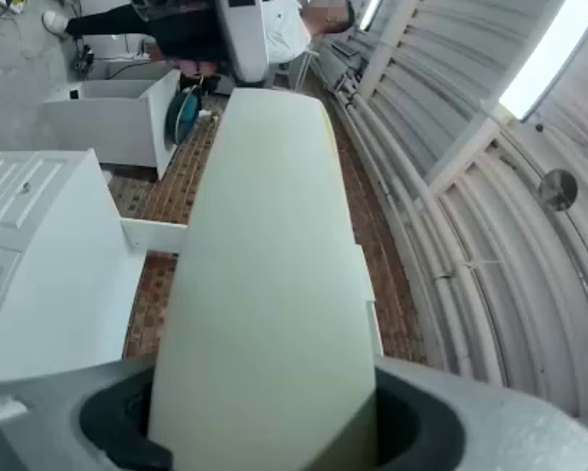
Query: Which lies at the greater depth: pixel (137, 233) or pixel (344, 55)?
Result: pixel (344, 55)
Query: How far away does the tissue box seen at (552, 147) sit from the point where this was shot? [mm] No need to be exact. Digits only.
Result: Not in frame.
